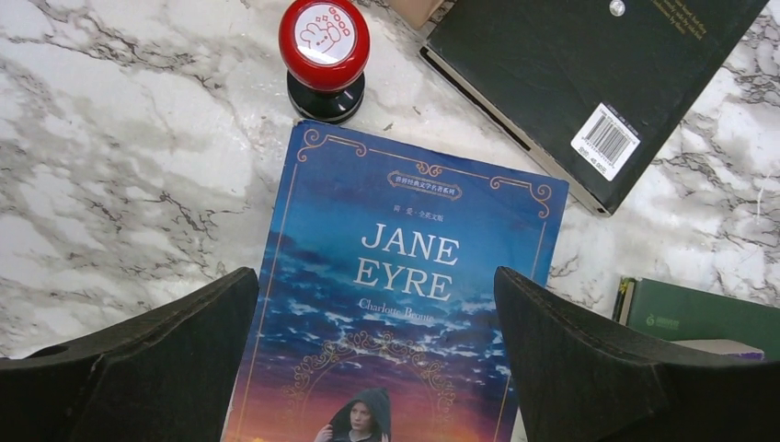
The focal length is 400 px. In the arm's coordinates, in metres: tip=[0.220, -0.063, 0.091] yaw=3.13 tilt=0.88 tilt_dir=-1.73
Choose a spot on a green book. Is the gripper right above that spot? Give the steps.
Green book: pixel (667, 310)
Spot straight below the gripper: (360, 262)
Error right in the image: about 0.193 m
Error up in the image: about -0.035 m
Image right, in the arm's axes = (cos(yaw), sin(yaw)) = (cos(3.13), sin(3.13)) = (-1.000, 0.012)
Image up, in the arm's axes = (-sin(yaw), cos(yaw)) = (-0.012, -1.000)
Move = error right * image right + error up * image up = 0.193 * (-1.000, 0.012) + (-0.035) * (-0.012, -1.000) = (-0.193, 0.037) m
Goal = tip + move = (0.220, -0.063) + (-0.193, 0.037) = (0.027, -0.026) m
Distance to move = sqrt((-0.193)^2 + 0.037^2) = 0.197 m
Lined up (within 0.02 m)? 0.197 >= 0.02, so no
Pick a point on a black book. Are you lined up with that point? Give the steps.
Black book: pixel (586, 73)
Spot straight below the gripper: (360, 262)
Error right in the image: about 0.131 m
Error up in the image: about 0.107 m
Image right, in the arm's axes = (cos(yaw), sin(yaw)) = (cos(3.13), sin(3.13)) = (-1.000, 0.012)
Image up, in the arm's axes = (-sin(yaw), cos(yaw)) = (-0.012, -1.000)
Move = error right * image right + error up * image up = 0.131 * (-1.000, 0.012) + 0.107 * (-0.012, -1.000) = (-0.132, -0.105) m
Goal = tip + move = (0.220, -0.063) + (-0.132, -0.105) = (0.088, -0.168) m
Distance to move = sqrt((-0.132)^2 + (-0.105)^2) = 0.169 m
Lined up (within 0.02 m)? 0.169 >= 0.02, so no
